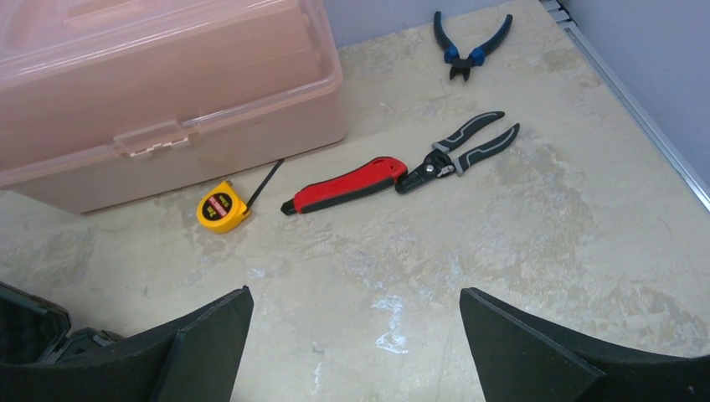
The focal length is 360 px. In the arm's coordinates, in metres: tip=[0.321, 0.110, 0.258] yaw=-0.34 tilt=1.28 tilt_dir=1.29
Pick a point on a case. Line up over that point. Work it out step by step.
Case: at (166, 92)
Going straight down, the gripper lands at: (404, 368)
Error right in the image: about -0.206 m
Error up in the image: about 0.239 m
Image right, in the arm's axes = (cos(yaw), sin(yaw)) = (cos(-0.34), sin(-0.34)) = (0.943, -0.333)
Image up, in the arm's axes = (-sin(yaw), cos(yaw)) = (0.333, 0.943)
Move = error right * image right + error up * image up = -0.206 * (0.943, -0.333) + 0.239 * (0.333, 0.943) = (-0.115, 0.294) m
New position = tip + move = (0.321, 0.110) + (-0.115, 0.294) = (0.206, 0.404) m
Length of the move = sqrt((-0.115)^2 + 0.294^2) = 0.316 m
Lined up before the move (within 0.02 m)? 0.316 >= 0.02, so no
